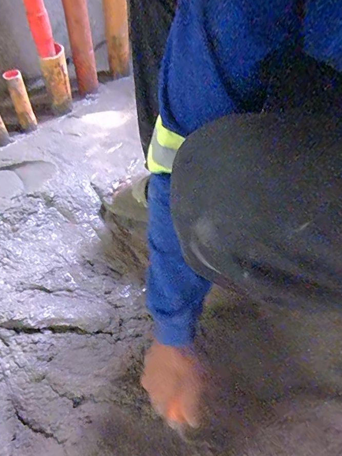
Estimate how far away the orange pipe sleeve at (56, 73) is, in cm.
84.0
